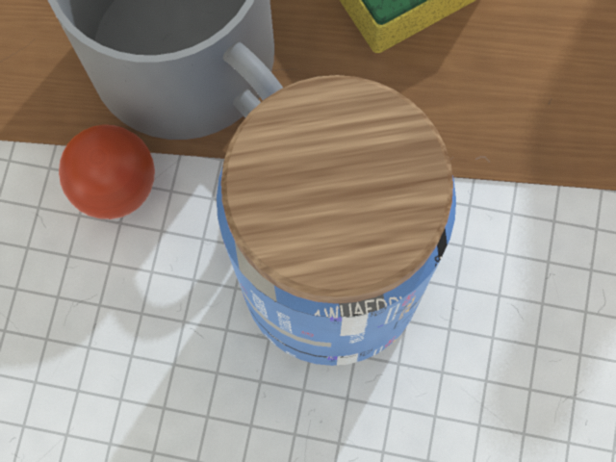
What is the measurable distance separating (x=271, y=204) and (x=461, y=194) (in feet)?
0.580

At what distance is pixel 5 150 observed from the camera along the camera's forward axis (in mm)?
494

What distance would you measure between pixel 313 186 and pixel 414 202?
0.033 metres

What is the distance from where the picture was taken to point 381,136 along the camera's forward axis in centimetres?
33.6

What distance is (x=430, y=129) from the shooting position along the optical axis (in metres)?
0.336

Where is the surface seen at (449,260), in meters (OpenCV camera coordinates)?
(0.066, 0.014, 0.477)

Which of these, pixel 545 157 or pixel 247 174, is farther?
pixel 545 157

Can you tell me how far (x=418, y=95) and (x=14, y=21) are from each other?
0.203m

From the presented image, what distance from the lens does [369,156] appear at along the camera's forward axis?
0.334 m

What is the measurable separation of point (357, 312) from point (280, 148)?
0.196ft

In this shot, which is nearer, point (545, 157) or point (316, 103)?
point (316, 103)

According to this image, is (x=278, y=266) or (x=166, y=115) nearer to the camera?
(x=278, y=266)

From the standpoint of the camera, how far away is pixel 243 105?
18.47 inches

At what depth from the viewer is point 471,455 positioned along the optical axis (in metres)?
0.454

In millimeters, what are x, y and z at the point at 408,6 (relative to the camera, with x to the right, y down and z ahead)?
(46, -103, 468)

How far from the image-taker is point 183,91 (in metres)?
0.438

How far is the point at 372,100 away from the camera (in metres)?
0.339
